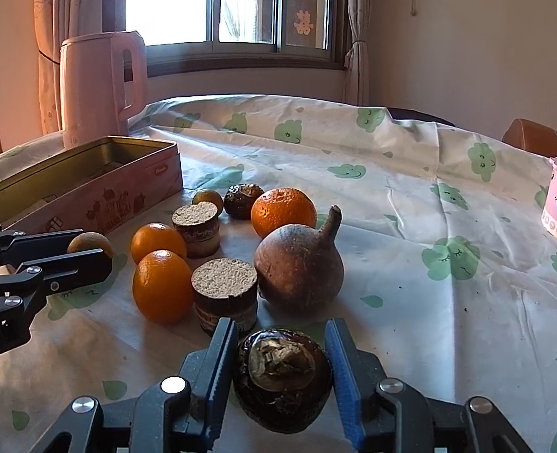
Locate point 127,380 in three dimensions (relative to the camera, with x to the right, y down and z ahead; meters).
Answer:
(-0.072, 0.071, 0.120)

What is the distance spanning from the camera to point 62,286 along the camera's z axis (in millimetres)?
119

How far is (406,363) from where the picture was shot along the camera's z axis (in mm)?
132

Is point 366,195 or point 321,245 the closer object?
point 321,245

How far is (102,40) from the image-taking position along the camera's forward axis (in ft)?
1.30

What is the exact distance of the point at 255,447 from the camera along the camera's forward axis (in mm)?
98

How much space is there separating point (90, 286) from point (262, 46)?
185.8cm

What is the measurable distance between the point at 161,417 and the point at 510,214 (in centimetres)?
38.2

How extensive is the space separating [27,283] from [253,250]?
149 mm

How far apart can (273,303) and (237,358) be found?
0.183ft

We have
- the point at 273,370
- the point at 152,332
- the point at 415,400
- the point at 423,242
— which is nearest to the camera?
the point at 415,400

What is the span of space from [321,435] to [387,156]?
14.28 inches

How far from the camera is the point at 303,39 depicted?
194.0 cm

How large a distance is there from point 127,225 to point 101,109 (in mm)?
356

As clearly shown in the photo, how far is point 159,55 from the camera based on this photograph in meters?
1.20

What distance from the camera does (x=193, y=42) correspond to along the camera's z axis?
1.29 m

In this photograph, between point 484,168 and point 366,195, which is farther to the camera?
point 484,168

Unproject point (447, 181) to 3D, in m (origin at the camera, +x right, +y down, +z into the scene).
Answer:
(0.216, -0.060, 0.351)

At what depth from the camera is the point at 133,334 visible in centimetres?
14.4

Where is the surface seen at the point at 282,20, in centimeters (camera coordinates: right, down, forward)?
(2.6, -130.7, 163.7)

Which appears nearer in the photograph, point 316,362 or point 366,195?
point 316,362

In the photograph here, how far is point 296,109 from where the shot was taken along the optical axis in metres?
0.46

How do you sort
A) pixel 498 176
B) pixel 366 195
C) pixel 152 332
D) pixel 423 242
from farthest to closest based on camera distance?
pixel 498 176, pixel 366 195, pixel 423 242, pixel 152 332
